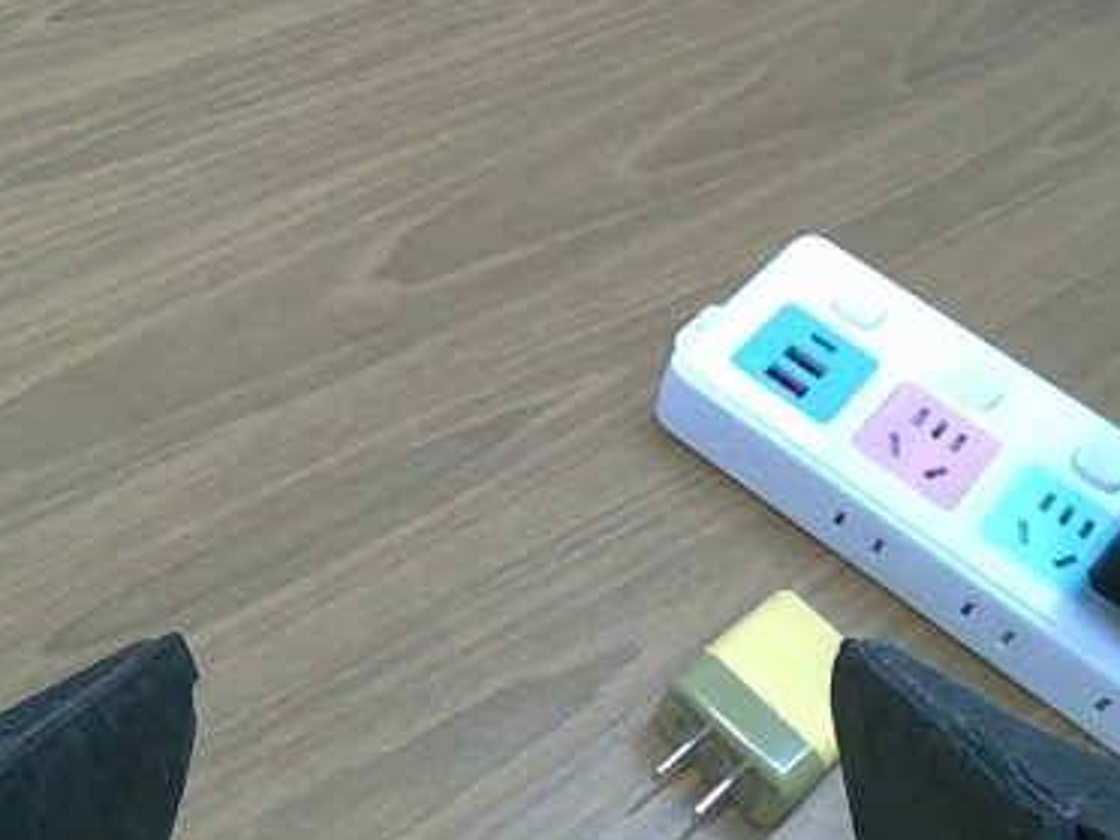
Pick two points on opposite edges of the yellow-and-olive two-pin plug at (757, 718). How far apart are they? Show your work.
True span ≈ 5.0 cm
Opposite edges: (705, 778), (836, 629)
Apparent span = √((836 - 705)² + (778 - 629)²) = 198 px
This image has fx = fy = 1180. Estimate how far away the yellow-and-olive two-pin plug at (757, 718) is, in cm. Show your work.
Distance = focal length × true span / apparent span = 1180 × 5.0 / 198 = 29.8 cm
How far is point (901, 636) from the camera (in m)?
0.33
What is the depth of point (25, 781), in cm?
10.3
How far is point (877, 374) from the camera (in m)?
0.34
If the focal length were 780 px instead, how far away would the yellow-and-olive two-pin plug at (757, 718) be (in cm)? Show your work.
Distance = focal length × true span / apparent span = 780 × 5.0 / 198 = 19.7 cm
